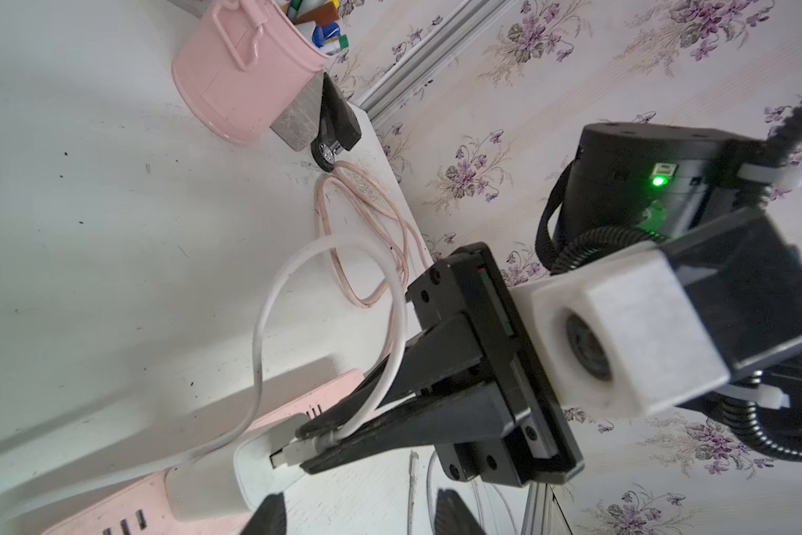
Would you say the white charger is left or right of the gripper? left
Robot, how far forward along the gripper's pointing direction is the white charger from your fingertips? 1.4 inches
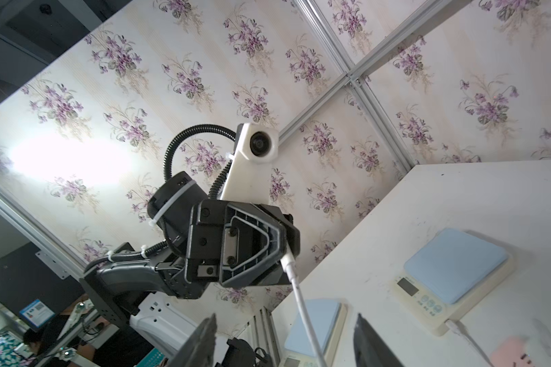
Would you say the pink power strip is left or right of the gripper? right
Robot, how far forward along the gripper's pointing direction is the pink power strip from your fingertips? 4.1 inches
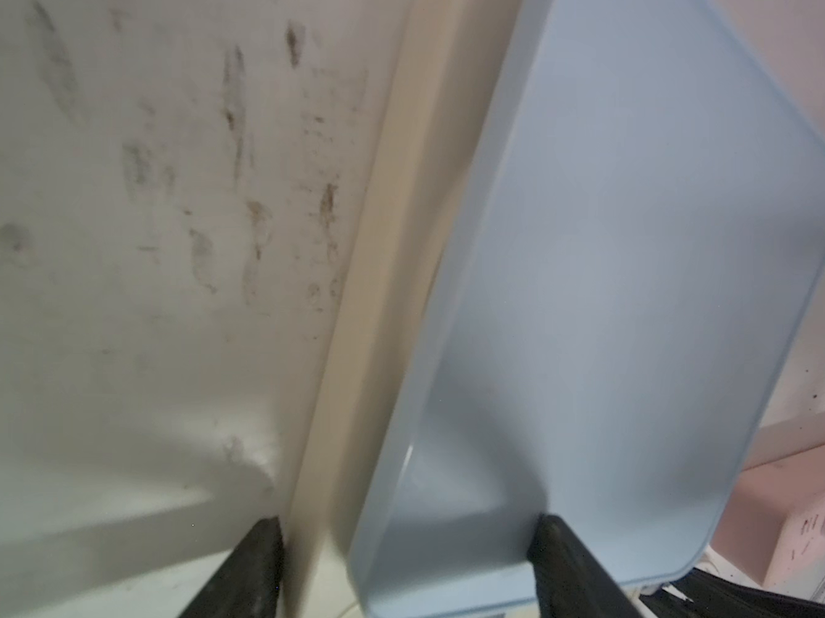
Would you say the pink power strip is left or right of the gripper? right
Robot, how far forward along the gripper's pointing direction is the pink power strip from your fingertips? 2.5 inches
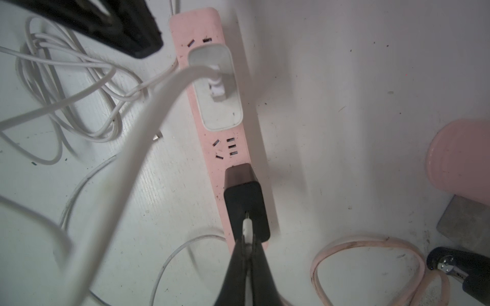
Would you say the pink power strip is left or right of the gripper? left
Robot, how far forward along the gripper's pointing direction is the pink power strip from your fingertips? 4.5 inches
